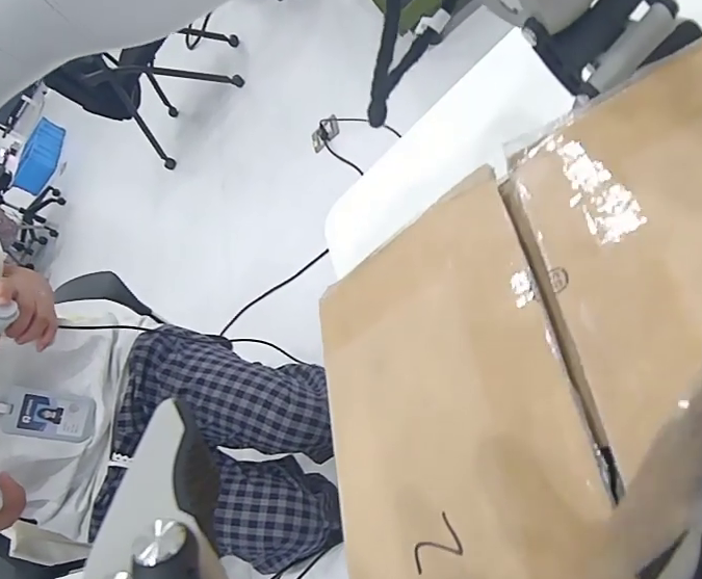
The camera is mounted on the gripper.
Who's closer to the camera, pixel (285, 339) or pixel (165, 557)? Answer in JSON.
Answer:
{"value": "pixel (165, 557)"}
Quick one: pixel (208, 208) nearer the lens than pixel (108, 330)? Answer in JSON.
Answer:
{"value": false}
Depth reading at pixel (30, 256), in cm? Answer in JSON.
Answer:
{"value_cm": 368}
